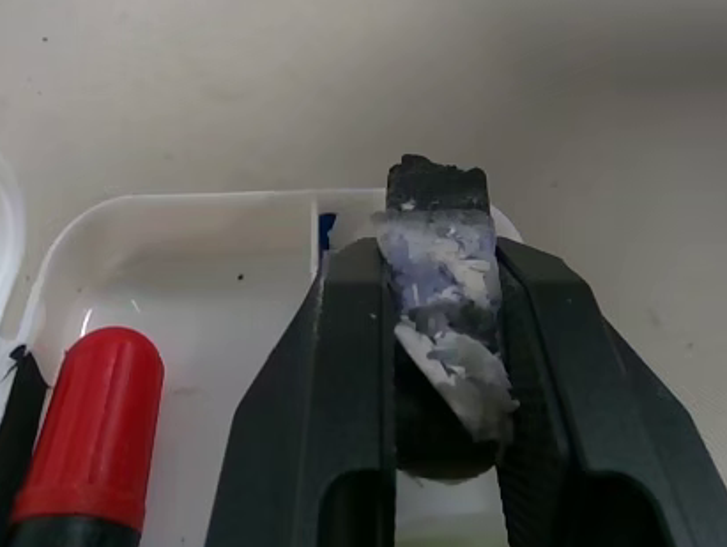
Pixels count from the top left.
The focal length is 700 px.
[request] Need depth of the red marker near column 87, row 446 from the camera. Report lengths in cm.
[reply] approximately 10.7 centimetres
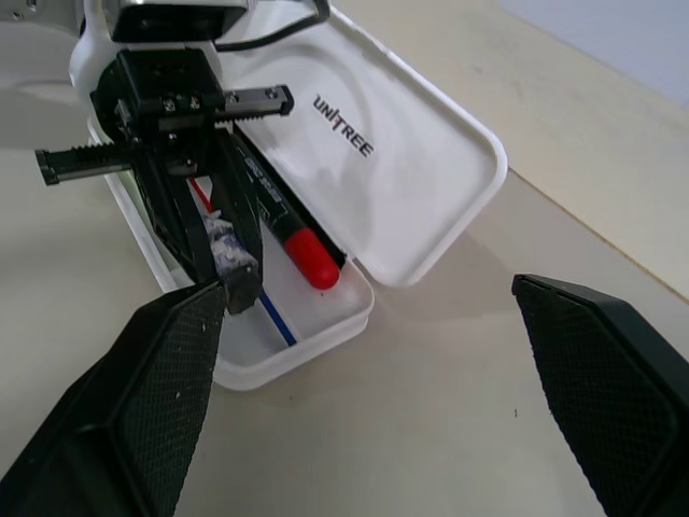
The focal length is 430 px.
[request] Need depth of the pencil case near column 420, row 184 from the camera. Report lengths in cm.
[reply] approximately 20.0 centimetres
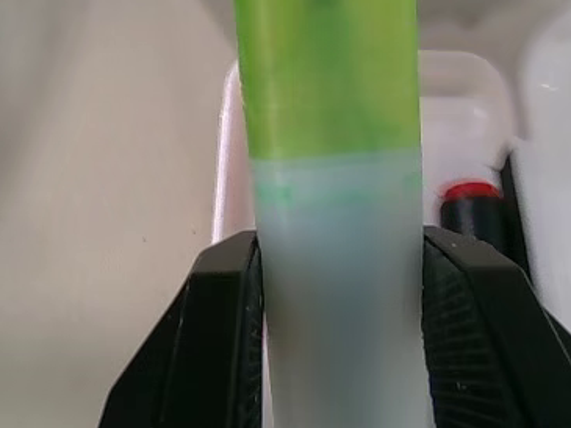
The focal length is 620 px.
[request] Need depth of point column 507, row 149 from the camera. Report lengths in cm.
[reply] approximately 19.3 centimetres
